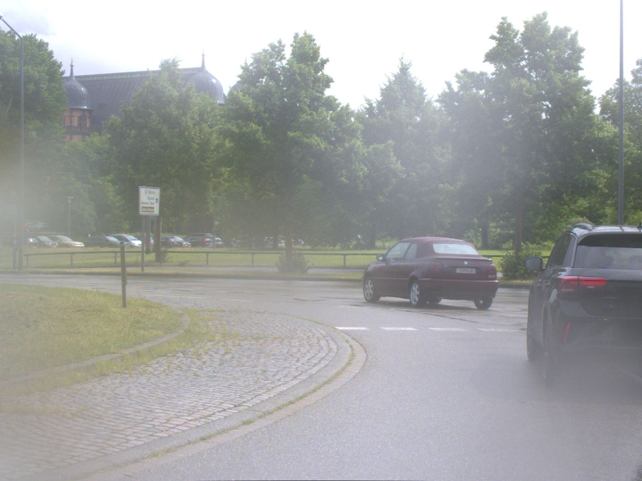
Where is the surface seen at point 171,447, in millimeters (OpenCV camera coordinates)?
(-963, 1333, 8877)

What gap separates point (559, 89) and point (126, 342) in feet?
113

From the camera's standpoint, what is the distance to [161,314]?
17.9 metres

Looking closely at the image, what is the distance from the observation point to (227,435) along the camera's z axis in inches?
374

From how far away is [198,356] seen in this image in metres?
14.2

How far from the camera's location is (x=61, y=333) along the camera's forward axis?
1515 centimetres

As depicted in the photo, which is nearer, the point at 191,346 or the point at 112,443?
the point at 112,443

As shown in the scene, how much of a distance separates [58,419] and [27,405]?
456mm

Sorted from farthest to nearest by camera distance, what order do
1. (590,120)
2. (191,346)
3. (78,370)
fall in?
(590,120) → (191,346) → (78,370)

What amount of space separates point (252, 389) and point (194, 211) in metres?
55.7

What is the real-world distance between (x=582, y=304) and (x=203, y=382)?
11.2ft

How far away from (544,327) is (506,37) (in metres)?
35.3

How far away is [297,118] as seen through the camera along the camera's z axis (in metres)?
52.8

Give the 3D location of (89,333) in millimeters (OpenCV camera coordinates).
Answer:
(-2540, 1012, 15069)

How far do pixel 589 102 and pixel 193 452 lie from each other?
38499mm

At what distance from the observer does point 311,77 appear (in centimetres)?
5237

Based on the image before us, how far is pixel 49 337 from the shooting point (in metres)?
14.4

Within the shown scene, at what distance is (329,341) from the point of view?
16505 mm

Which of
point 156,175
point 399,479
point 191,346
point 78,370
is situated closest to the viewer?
point 399,479

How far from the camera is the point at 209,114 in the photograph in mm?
64465

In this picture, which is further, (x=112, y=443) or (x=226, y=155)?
(x=226, y=155)

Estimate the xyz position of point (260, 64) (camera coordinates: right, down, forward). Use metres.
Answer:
(-2.34, -6.80, 53.31)

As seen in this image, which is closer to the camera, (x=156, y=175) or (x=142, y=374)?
(x=142, y=374)
